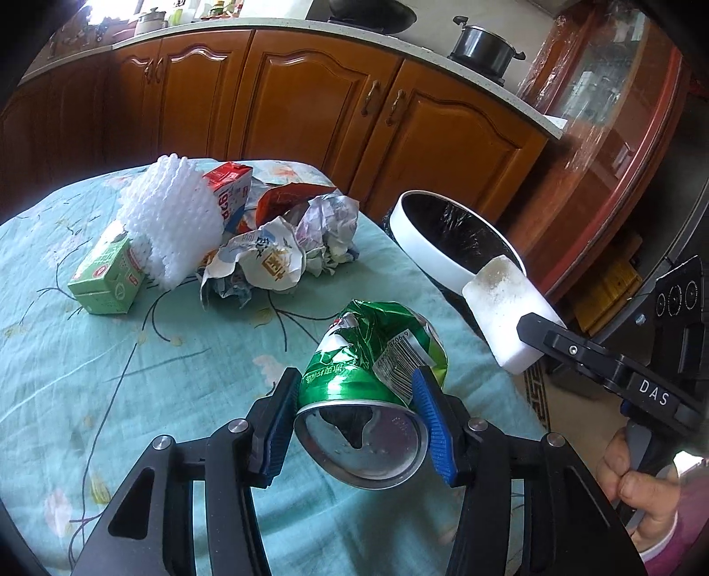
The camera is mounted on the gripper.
Of the point at column 350, row 251 and the point at column 187, row 127, nearest the camera position is the point at column 350, row 251.
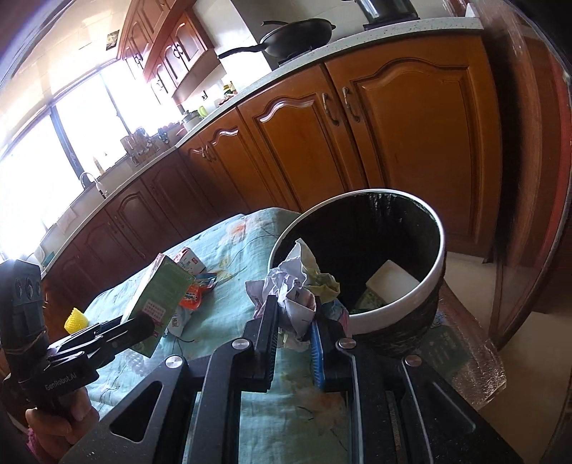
Of the point at column 189, row 309 and the point at column 204, row 380, nearest the camera position is the point at column 204, row 380.
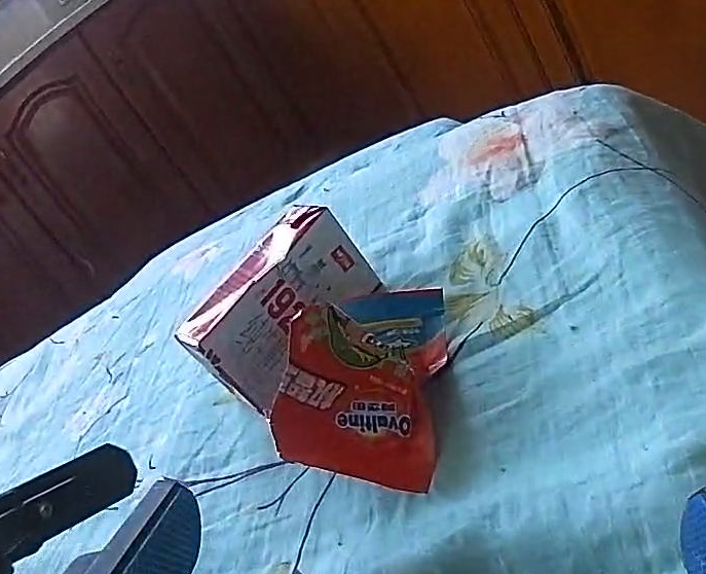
Of the point at column 489, row 164 and the point at column 521, row 235, nearest the camera position is the point at column 521, row 235.
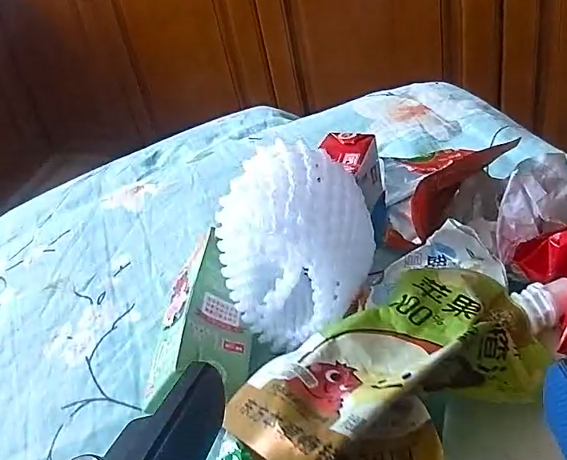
Of the point at column 472, row 417 and the point at column 542, row 110, nearest the camera position is the point at column 472, row 417.
